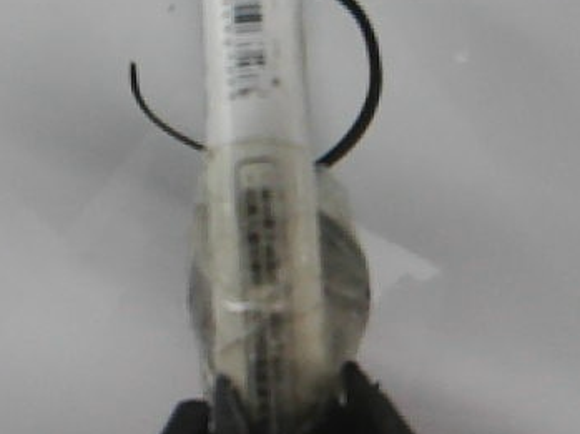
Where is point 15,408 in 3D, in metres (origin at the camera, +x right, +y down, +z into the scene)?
(-0.083, 0.058, 0.246)

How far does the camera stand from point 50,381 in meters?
0.235

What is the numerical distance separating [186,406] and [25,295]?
0.414 feet

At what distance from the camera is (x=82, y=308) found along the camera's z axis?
22.0 centimetres

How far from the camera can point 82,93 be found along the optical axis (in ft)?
0.630

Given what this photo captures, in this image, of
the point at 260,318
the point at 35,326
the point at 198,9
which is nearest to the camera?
the point at 260,318

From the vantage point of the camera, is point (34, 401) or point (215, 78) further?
point (34, 401)

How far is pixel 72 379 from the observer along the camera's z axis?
23.2 centimetres

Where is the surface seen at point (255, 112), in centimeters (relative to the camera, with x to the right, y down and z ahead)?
(-0.5, -1.5, 11.8)

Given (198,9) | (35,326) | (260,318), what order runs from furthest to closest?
(35,326)
(198,9)
(260,318)

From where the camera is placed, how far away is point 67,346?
8.94 inches

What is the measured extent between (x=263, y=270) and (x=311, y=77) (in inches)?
2.96

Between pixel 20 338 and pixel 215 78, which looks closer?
pixel 215 78

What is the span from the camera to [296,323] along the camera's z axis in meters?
0.112

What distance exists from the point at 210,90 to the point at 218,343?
3.7 centimetres

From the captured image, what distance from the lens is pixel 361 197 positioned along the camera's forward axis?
0.608ft

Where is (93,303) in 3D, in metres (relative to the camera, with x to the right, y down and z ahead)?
(-0.053, 0.023, 0.218)

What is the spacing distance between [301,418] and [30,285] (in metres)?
0.140

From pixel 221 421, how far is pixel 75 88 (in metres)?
0.111

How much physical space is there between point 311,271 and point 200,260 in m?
0.026

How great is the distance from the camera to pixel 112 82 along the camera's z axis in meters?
0.189

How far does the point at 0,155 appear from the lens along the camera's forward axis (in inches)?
8.14
